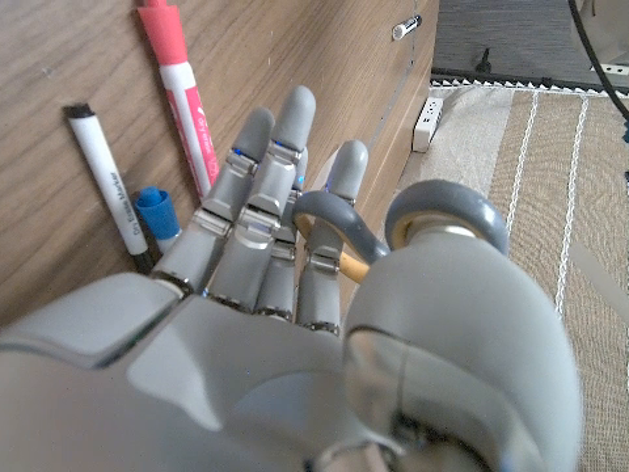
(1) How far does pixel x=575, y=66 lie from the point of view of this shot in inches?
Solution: Approx. 62.8 in.
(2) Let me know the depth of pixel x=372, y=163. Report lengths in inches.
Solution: Approx. 22.0 in.
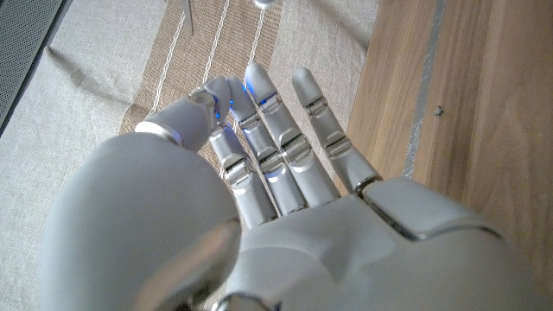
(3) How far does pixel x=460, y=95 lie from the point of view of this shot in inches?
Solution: Approx. 8.0 in.
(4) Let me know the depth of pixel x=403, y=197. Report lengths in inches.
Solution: Approx. 2.7 in.
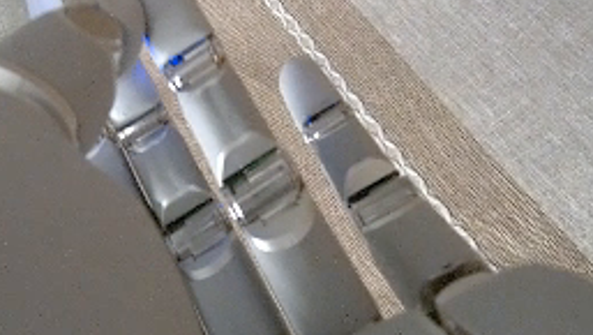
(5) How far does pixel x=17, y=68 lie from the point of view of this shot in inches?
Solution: Approx. 3.0 in.
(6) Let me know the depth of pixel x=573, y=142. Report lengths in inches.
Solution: Approx. 16.1 in.
